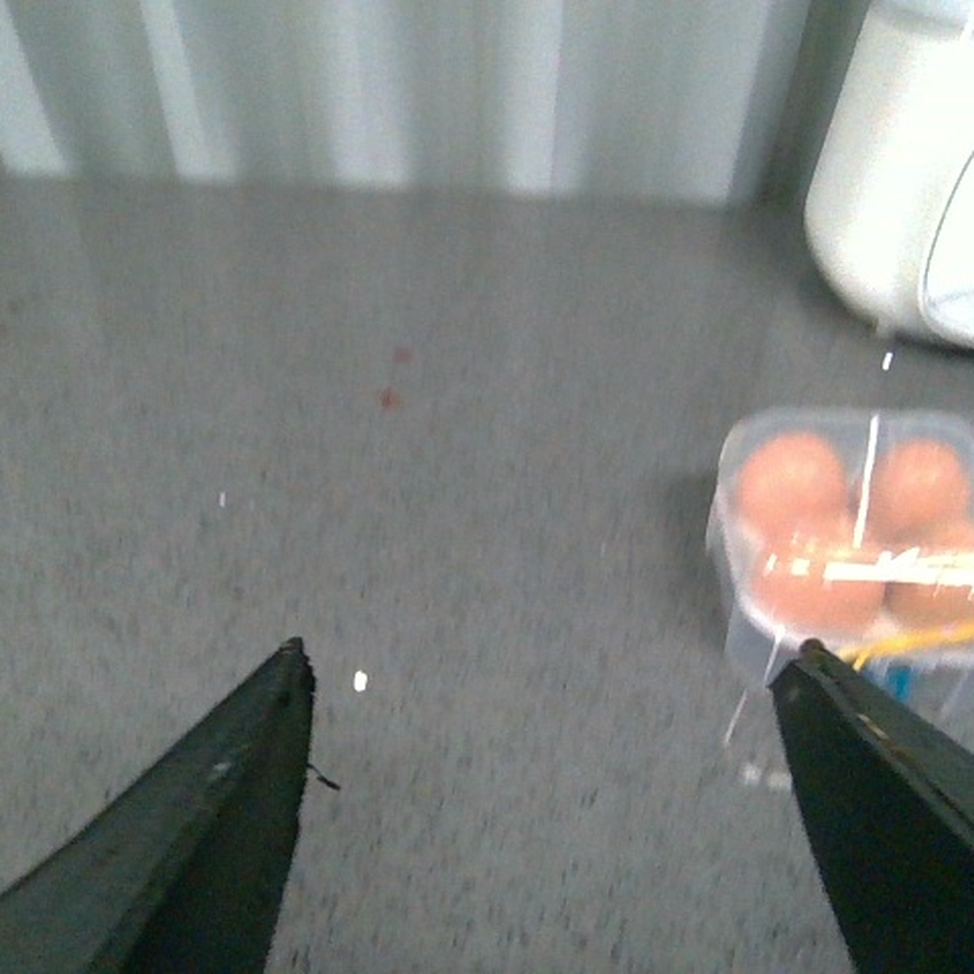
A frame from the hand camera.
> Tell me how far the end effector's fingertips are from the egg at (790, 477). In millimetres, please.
Something like 222 mm.
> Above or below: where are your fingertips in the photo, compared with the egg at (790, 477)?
In the photo, the fingertips are below the egg at (790, 477).
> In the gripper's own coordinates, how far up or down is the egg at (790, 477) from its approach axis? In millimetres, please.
Go 71 mm down.
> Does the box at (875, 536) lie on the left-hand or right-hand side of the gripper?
I'm going with right.
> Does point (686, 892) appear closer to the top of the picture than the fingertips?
No.
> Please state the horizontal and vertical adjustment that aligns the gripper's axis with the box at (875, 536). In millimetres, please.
It's 131 mm right and 80 mm down.
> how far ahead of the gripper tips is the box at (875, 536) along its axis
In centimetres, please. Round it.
I'd say 16 cm.
